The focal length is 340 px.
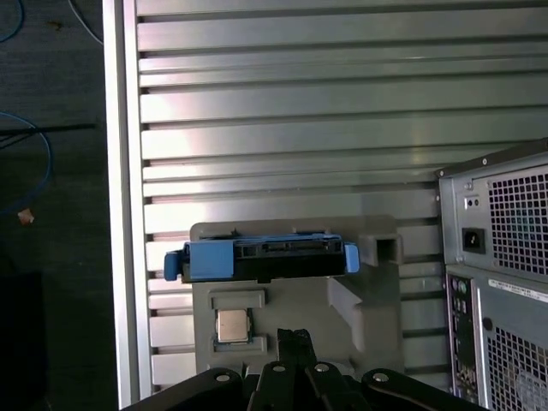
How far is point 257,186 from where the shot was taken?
362 mm

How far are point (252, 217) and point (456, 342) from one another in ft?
0.801

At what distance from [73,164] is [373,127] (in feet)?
3.710

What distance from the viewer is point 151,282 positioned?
0.356m

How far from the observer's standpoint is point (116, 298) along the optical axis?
354mm

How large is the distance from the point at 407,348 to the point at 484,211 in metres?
0.164

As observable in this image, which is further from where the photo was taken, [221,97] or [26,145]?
[26,145]

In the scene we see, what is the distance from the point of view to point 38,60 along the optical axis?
1.180 metres

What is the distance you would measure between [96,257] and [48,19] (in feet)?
2.819

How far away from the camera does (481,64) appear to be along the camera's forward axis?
1.222 feet

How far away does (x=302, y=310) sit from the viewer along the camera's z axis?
0.351m

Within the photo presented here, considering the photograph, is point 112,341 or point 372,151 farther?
point 112,341

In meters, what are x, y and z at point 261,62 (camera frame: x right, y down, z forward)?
(-0.014, -0.160, 0.366)

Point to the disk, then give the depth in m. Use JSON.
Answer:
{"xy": [262, 257], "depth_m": 0.206}

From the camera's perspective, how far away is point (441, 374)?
35.7 centimetres

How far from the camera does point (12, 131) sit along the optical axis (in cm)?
100.5

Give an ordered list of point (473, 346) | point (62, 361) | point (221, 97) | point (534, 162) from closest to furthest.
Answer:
point (534, 162)
point (473, 346)
point (221, 97)
point (62, 361)

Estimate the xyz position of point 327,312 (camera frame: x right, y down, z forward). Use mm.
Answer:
(56, 108, 353)
